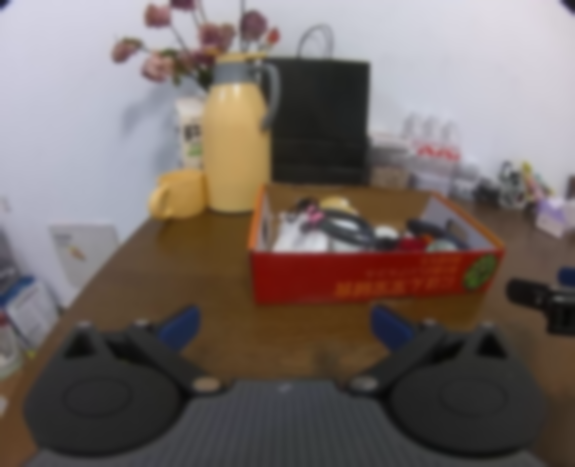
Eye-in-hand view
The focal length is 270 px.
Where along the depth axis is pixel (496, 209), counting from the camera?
~61.8 centimeters.

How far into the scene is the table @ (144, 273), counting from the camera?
~33.7 centimeters.

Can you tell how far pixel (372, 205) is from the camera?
~47.2 centimeters.

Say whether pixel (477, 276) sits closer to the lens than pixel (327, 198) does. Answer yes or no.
Yes.

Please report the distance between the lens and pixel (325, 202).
~42.9 centimeters.

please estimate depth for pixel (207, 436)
~4.1 centimeters.

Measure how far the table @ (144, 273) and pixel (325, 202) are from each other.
~29.8 centimeters.

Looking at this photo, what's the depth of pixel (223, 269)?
~35.3 centimeters.

